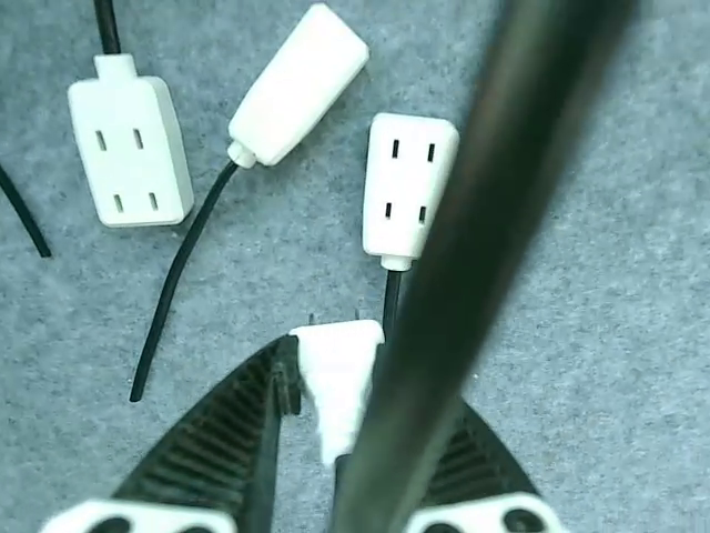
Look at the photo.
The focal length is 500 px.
- What margin of depth does the white outlet socket at pixel column 409, row 184 have over the white two-prong plug at pixel column 335, row 391?
- 1.8 in
- Which is at less depth: the spot at pixel column 392, row 58 or the spot at pixel column 59, row 473?
- The spot at pixel column 392, row 58
- Say how far the spot at pixel column 59, row 473 is from the white two-prong plug at pixel column 335, row 391.
- 8.0 in
- What is the distance between the camera and the spot at pixel column 34, row 139?
- 7.3 in
- Measure how far the white outlet socket at pixel column 409, row 184 and the spot at pixel column 392, row 58 are from each other.
- 1.8 in
